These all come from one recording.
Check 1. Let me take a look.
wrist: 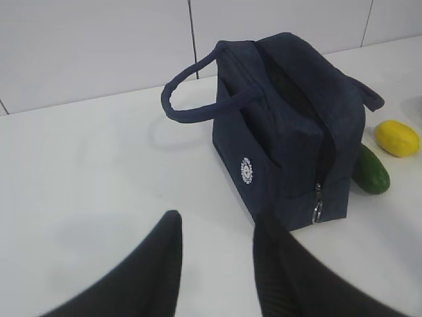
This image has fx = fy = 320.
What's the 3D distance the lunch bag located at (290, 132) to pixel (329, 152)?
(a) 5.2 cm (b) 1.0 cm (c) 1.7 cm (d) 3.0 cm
(a)
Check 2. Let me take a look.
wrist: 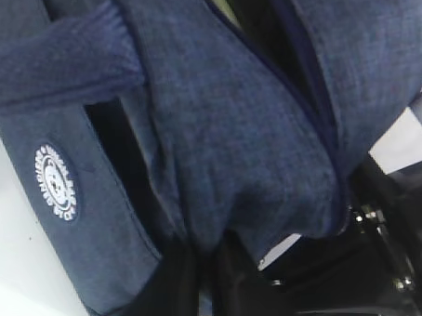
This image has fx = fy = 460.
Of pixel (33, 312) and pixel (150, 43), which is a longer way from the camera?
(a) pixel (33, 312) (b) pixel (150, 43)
(a)
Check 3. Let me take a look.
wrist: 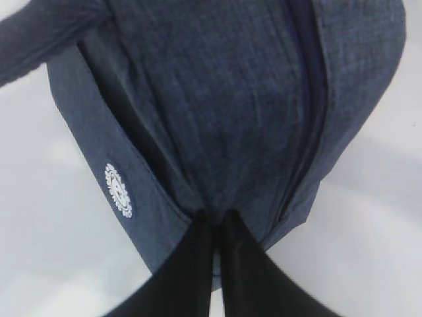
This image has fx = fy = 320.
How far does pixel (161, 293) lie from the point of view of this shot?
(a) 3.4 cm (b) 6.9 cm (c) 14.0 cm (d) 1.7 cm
(b)
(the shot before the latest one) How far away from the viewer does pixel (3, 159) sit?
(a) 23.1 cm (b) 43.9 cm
(a)
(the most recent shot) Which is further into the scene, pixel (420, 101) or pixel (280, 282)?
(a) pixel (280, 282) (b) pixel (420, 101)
(b)
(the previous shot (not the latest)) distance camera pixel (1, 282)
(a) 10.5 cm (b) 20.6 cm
(b)
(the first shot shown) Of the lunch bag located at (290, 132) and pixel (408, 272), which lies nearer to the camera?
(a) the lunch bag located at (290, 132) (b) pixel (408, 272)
(a)
